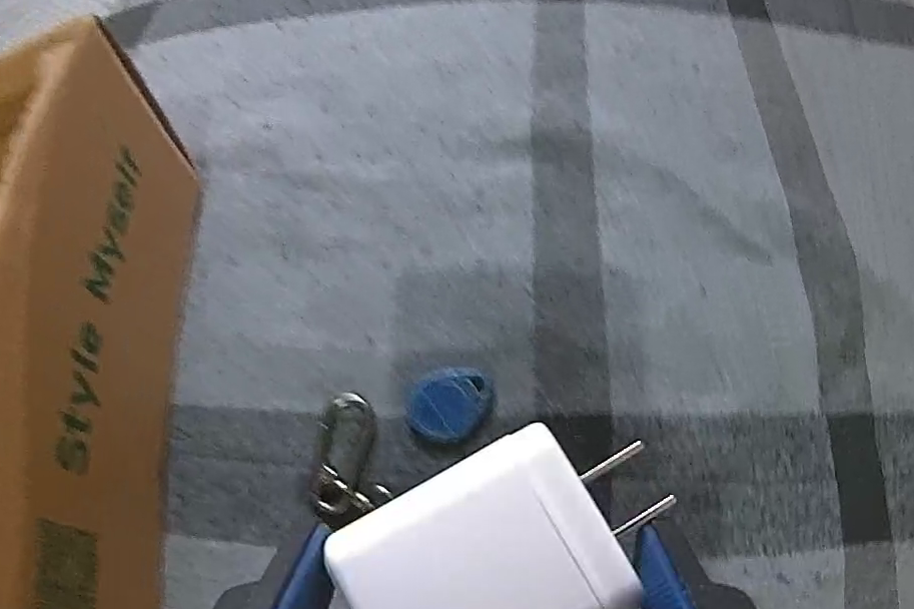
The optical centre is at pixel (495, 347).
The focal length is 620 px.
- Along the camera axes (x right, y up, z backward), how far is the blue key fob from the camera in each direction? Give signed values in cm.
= (-1.4, -1.2, -22.9)
